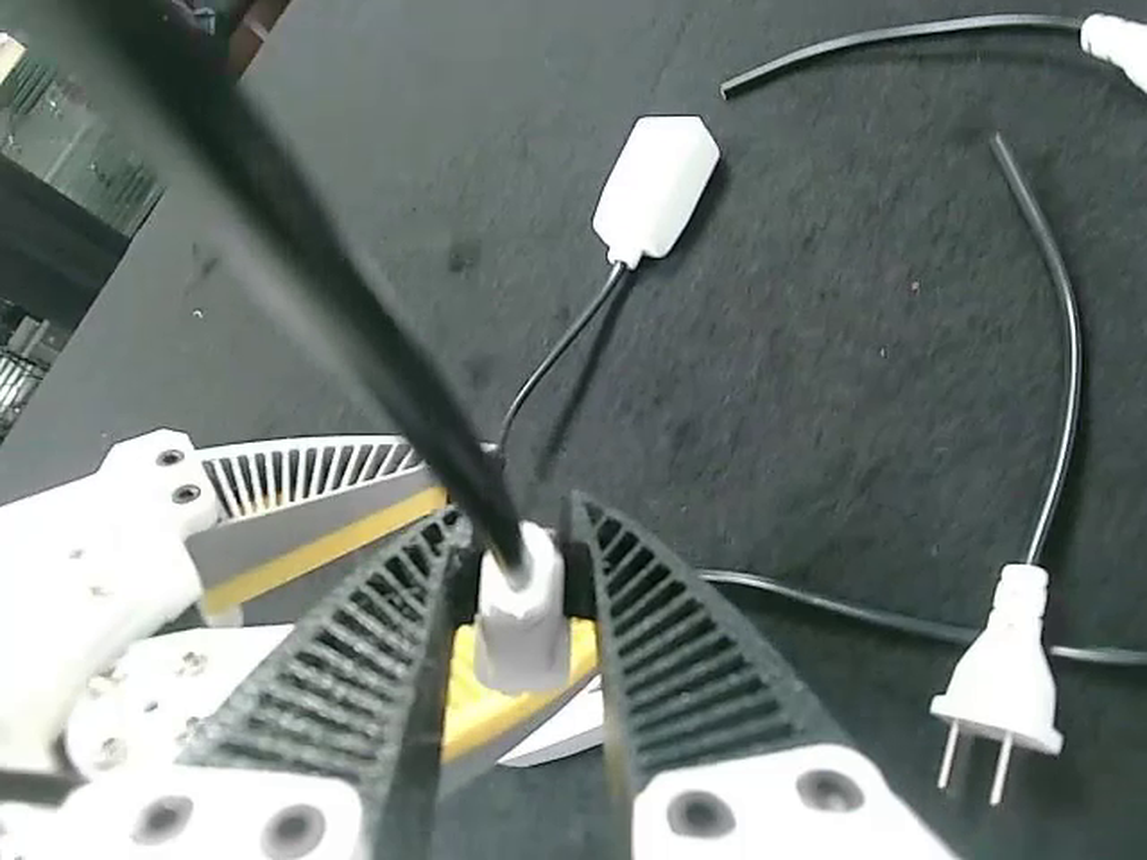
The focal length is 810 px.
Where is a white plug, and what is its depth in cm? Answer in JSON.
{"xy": [520, 619], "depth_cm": 11.5}
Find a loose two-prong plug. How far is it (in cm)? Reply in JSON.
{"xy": [1002, 679], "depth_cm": 17.4}
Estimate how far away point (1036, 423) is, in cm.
20.2
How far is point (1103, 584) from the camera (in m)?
0.180
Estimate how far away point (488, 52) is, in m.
0.439
